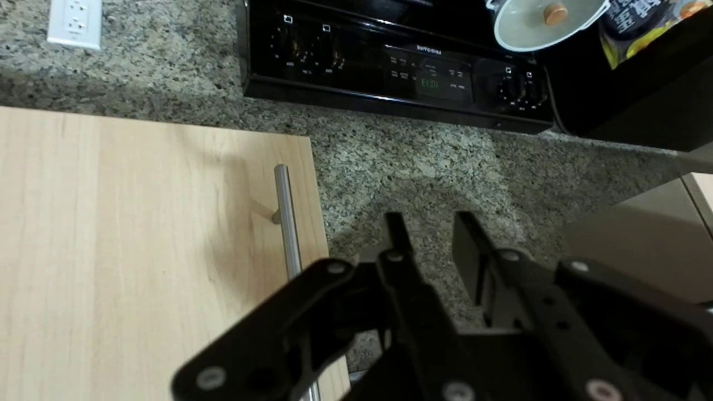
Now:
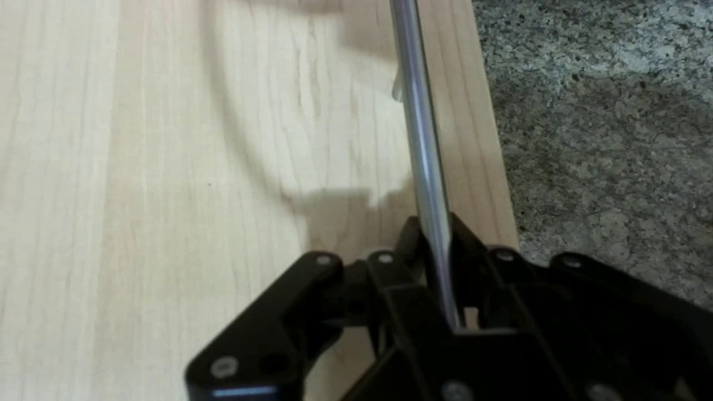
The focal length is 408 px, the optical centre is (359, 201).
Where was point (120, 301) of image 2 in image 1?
[108, 347]
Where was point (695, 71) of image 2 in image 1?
[462, 178]
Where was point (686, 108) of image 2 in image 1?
[457, 203]
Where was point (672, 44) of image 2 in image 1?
[448, 159]
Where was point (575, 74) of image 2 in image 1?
[389, 176]
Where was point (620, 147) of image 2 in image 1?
[418, 229]
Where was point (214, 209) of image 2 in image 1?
[167, 287]
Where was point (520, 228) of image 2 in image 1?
hidden
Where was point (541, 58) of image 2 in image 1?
[367, 162]
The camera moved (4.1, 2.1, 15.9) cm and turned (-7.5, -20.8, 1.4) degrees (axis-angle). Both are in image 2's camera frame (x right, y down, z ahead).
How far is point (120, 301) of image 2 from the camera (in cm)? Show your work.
In image 1: (108, 347)
Lens distortion: small
Corrected for the turn = (108, 347) rotated by (7.5, 20.8, -1.4) degrees = (288, 277)
Parallax in x = 288 - 120 = 168 px
Pixels from centre = 288 - 359 = -71 px
Depth = (focal length * move right - pixels from centre * move ahead) / parallax = (408 * 4.1 - (-71) * 15.9) / 168 = (1672.8 - (-1128.9)) / 168 = 2801.7 / 168 = 16.7 cm
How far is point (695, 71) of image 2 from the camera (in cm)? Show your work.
In image 1: (462, 178)
Lens distortion: small
Corrected for the turn = (462, 178) rotated by (7.5, 20.8, -1.4) degrees = (647, 109)
Parallax in x = 647 - 695 = -48 px
Pixels from centre = 647 - 359 = 288 px
Depth = (focal length * move right - pixels from centre * move ahead) / parallax = (408 * 4.1 - 288 * 15.9) / (-48) = (1672.8 - 4579.2) / (-48) = -2906.4 / (-48) = 60.6 cm
